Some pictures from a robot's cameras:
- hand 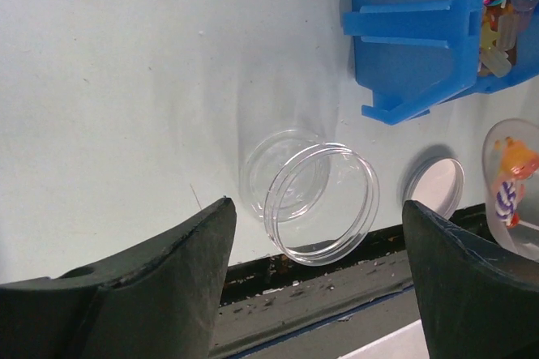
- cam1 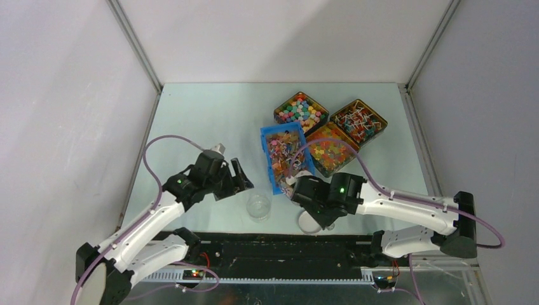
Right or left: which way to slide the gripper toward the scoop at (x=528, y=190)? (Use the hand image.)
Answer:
right
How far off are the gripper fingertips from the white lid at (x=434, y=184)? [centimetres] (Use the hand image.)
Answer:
about 26.3 centimetres
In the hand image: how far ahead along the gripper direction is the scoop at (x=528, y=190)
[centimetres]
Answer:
about 5.1 centimetres
